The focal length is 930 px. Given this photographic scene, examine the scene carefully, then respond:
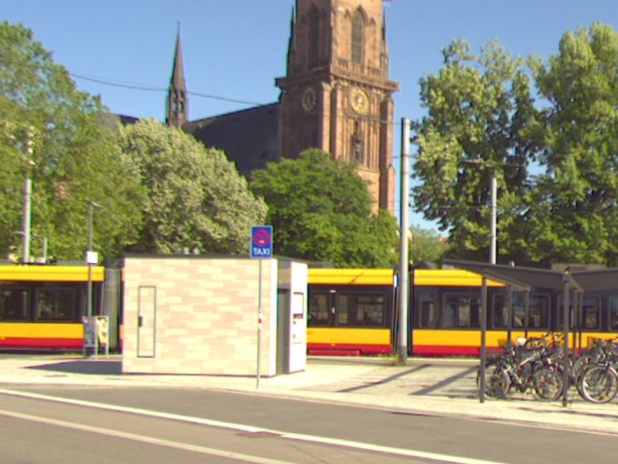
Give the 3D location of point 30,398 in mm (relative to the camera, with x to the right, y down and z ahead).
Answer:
(-5136, 3087, 18962)

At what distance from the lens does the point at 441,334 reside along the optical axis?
32.8 metres

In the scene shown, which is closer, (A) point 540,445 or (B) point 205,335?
(A) point 540,445

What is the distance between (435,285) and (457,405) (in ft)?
55.6

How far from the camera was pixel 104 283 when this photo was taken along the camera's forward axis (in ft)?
122

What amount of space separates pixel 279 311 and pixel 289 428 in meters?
10.8

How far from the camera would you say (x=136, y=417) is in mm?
15078

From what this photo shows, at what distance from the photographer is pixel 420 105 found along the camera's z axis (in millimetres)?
64727

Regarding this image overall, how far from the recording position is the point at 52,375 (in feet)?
83.5

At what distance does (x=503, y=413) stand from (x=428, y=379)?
819 centimetres

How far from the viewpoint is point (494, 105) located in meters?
66.3

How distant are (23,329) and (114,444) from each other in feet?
90.2

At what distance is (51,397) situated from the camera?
19.0 meters

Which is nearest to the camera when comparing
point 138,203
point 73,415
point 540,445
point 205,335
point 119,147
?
point 540,445

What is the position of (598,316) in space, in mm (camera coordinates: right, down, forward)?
(10022, 2818, 31091)

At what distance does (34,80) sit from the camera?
71705mm

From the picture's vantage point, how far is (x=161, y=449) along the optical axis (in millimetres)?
11050

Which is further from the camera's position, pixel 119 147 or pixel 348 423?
pixel 119 147

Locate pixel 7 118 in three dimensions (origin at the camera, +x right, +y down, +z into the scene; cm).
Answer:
(-1907, -712, 6681)

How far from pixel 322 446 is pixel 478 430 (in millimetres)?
2366

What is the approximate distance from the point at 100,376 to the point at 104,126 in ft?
163

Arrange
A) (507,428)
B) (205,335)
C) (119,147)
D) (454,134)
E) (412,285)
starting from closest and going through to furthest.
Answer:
(507,428)
(205,335)
(412,285)
(454,134)
(119,147)

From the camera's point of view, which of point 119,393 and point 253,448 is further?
point 119,393
